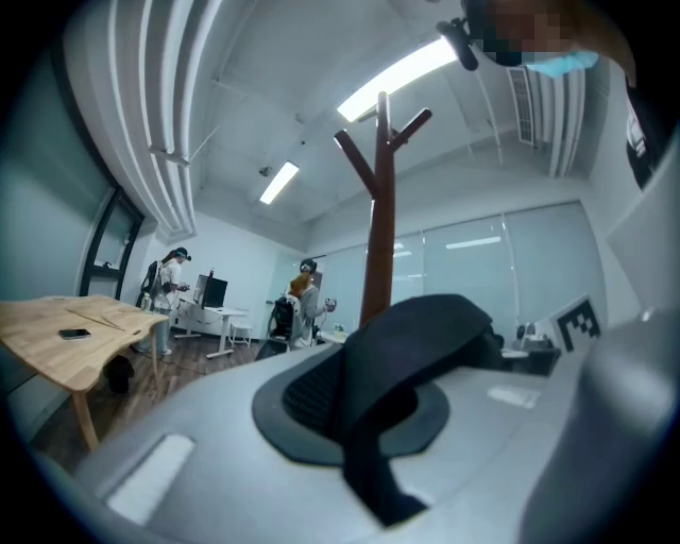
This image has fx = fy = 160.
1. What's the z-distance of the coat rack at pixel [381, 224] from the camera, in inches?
7.3 inches.
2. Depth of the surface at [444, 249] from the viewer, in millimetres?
2004 millimetres.
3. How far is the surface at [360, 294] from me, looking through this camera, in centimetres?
282.7 centimetres.
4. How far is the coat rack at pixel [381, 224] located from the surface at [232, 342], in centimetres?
393.6 centimetres.
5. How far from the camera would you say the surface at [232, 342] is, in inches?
112.4 inches.
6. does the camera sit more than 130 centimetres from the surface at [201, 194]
Yep.
